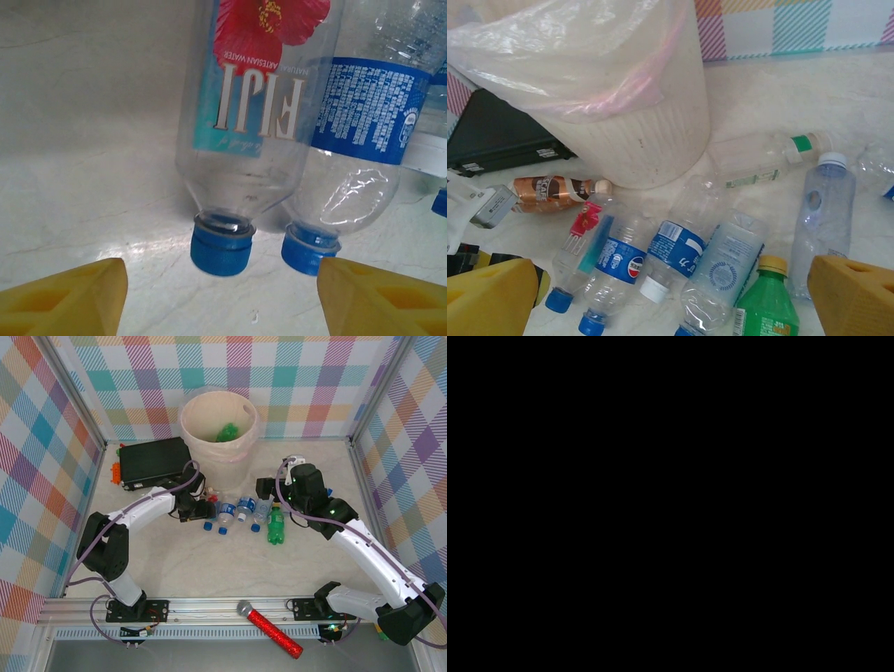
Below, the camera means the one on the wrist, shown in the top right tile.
Operator: Determine if the end effector, advanced 6 centimetres along its pointing direction, would still be short of the green bottle located at x=765, y=311. (Y/N)
Robot: Y
Operator: State whether the green bottle located at x=765, y=311 appears left or right of the gripper.
Robot: right
Operator: Tell me how much farther the gripper must advance to line up with the bin located at x=649, y=140. A rough figure will do. Write numbers in words.
Robot: twenty-four centimetres
